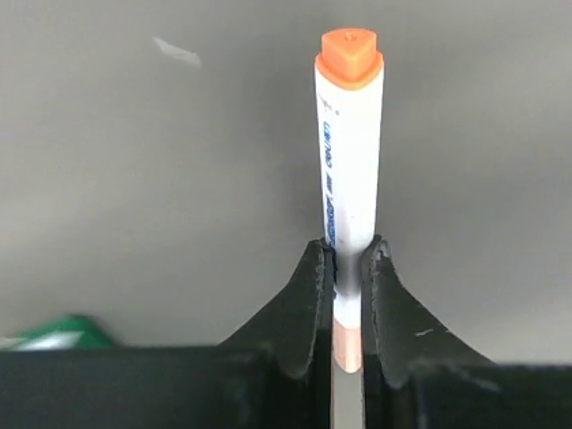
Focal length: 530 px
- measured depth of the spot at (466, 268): 162 millimeters.
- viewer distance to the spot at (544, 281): 160 millimeters.
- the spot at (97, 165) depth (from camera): 159 millimeters.
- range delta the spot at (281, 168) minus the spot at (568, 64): 33 millimeters.
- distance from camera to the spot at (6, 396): 36 millimeters.
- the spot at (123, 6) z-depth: 126 millimeters.
